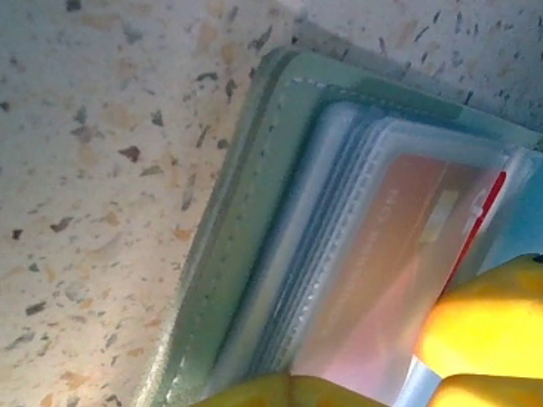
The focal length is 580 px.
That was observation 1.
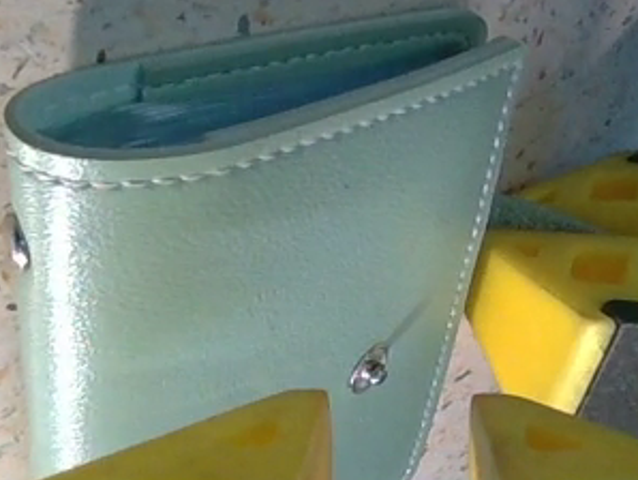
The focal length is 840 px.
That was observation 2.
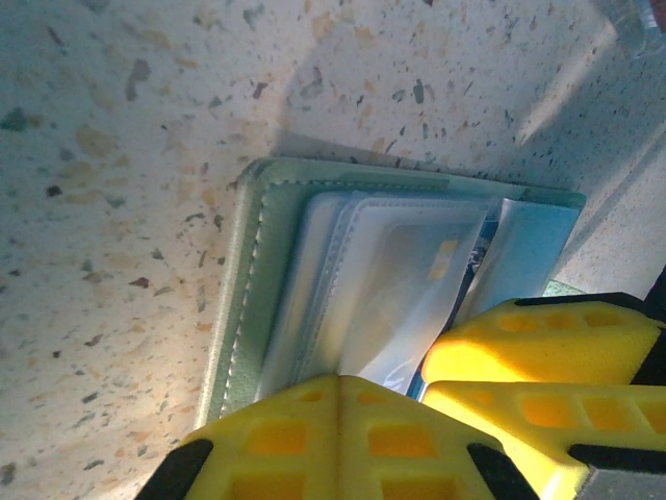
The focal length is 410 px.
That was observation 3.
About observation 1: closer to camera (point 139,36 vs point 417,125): Point 139,36
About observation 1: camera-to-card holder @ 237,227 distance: 0.080 metres
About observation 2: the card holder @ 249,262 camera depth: 0.105 metres
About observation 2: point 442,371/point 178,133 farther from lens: Point 442,371
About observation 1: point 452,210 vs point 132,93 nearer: Point 132,93
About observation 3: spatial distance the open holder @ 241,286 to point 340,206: 0.023 metres
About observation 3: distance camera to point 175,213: 0.061 metres
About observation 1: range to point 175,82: 0.066 metres
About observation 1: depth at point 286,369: 0.097 metres
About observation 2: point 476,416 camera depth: 0.085 metres
